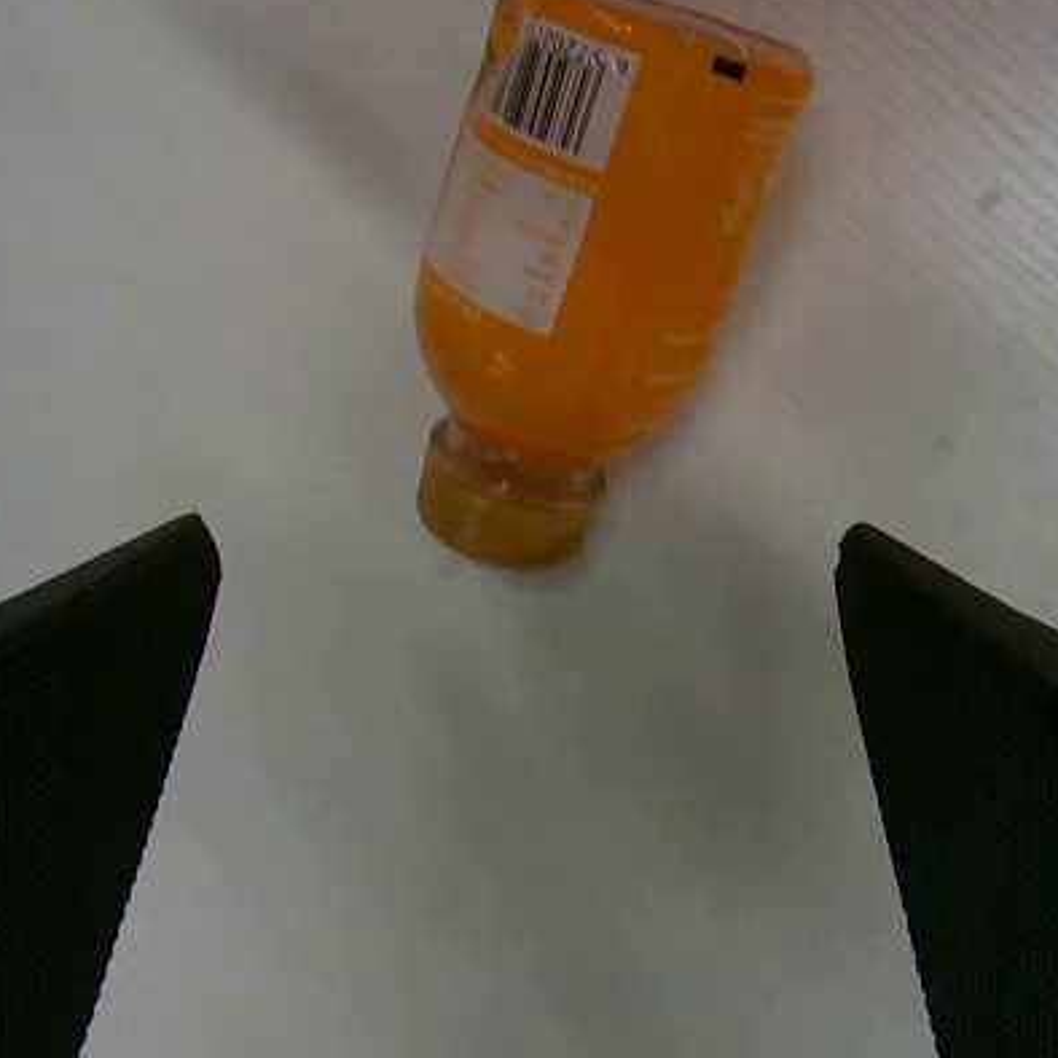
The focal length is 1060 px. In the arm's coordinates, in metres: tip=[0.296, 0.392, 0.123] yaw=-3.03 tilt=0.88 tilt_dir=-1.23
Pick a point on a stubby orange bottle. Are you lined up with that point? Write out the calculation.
Stubby orange bottle: pixel (624, 132)
Spot straight below the gripper: (656, 486)
Gap right in the image ≈ 0.008 m (measured in the arm's xy plane; from this camera angle, the point appears left of the landing spot)
Gap up in the image ≈ 0.064 m
Image right, in the arm's axes = (cos(yaw), sin(yaw)) = (cos(-3.03), sin(-3.03)) = (-0.994, -0.111)
Image up, in the arm's axes = (-sin(yaw), cos(yaw)) = (0.111, -0.994)
Move = gap right * image right + gap up * image up = 0.008 * (-0.994, -0.111) + 0.064 * (0.111, -0.994) = (-0.001, -0.065) m
New position = tip + move = (0.296, 0.392) + (-0.001, -0.065) = (0.295, 0.327) m
Distance to move = sqrt((-0.001)^2 + (-0.065)^2) = 0.065 m
Lined up (within 0.02 m)? 0.065 >= 0.02, so no
